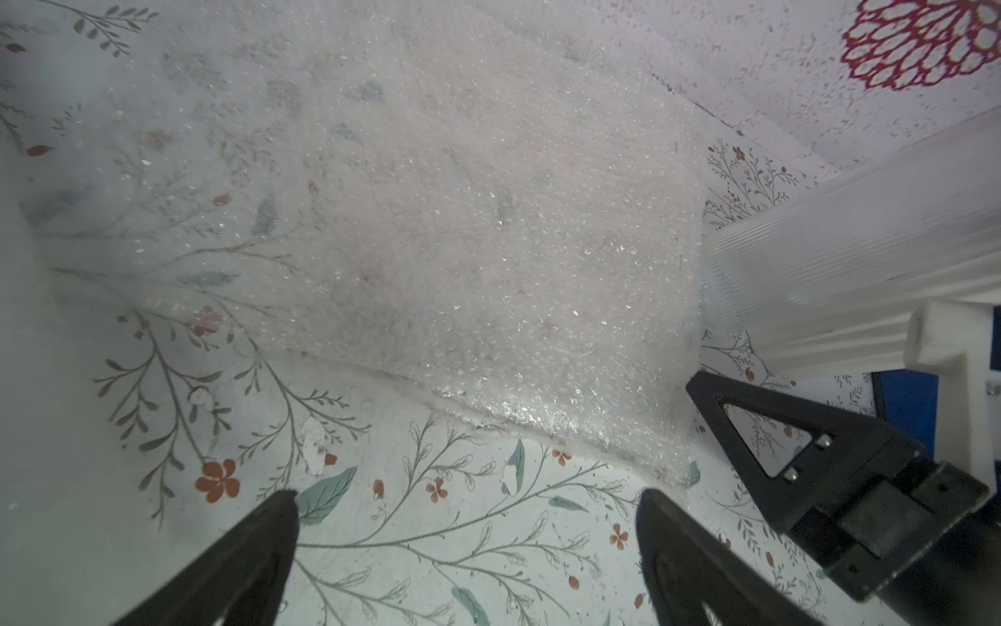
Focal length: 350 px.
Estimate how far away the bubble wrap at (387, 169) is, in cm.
24.3
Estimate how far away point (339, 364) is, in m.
0.20
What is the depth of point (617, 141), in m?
0.32
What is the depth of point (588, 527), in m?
0.21
